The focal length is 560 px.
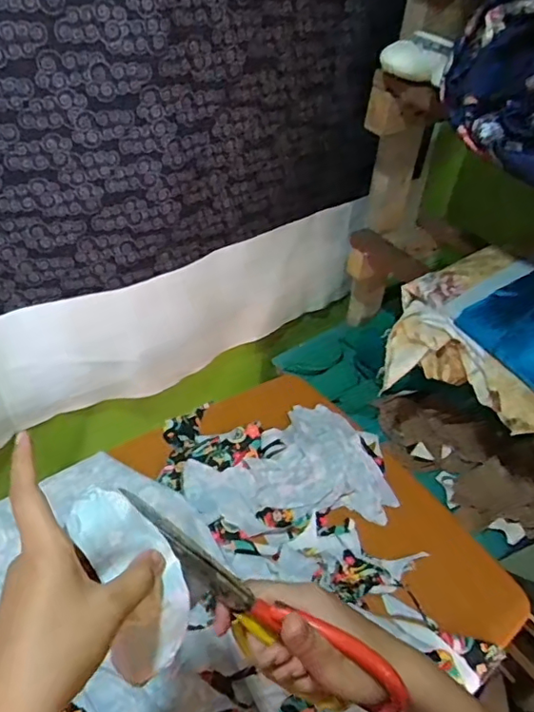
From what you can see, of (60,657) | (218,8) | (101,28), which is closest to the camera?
(60,657)

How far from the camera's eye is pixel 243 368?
108.5 centimetres

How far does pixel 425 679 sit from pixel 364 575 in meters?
0.319

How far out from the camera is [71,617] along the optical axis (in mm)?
265

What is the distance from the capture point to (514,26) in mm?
555

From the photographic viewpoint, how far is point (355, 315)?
1.113 metres

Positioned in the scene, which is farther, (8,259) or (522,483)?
(522,483)

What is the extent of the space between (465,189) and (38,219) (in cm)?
87.8

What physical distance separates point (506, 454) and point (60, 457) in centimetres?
75.2

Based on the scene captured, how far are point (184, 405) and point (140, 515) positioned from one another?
0.717m

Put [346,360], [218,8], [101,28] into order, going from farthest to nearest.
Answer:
[346,360] → [218,8] → [101,28]

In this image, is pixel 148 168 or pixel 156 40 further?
pixel 148 168

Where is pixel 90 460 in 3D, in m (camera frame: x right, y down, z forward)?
(-0.241, 0.143, 0.751)

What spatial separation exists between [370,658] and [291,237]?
0.760m

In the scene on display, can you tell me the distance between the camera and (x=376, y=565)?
2.155 ft

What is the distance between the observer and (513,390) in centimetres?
66.5

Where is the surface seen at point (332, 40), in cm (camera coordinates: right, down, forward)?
(8.8, -42.8, 77.1)

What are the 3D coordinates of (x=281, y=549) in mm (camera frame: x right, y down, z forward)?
(17, 234, 666)

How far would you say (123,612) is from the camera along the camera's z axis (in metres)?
0.284

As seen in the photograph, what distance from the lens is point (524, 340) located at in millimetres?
667

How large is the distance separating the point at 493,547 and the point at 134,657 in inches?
24.70

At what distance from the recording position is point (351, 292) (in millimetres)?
1085

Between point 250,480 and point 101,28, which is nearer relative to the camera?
point 101,28
